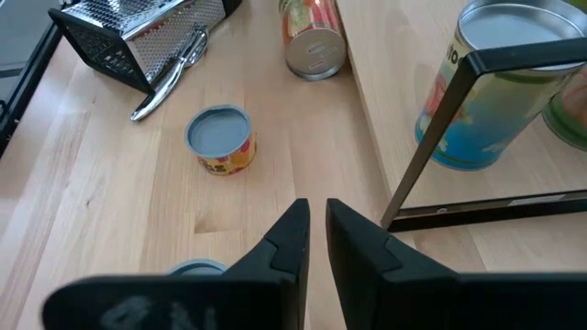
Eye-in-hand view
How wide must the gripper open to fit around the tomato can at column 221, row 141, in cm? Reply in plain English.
From the image, the width of the tomato can at column 221, row 141 is estimated at 5.8 centimetres.
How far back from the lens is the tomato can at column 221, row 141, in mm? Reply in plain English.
The camera is separated from the tomato can at column 221, row 141 by 287 millimetres.
